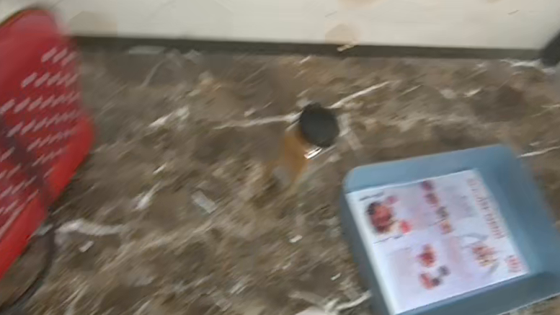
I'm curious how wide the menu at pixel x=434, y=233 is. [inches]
5.4
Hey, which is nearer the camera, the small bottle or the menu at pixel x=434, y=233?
small bottle
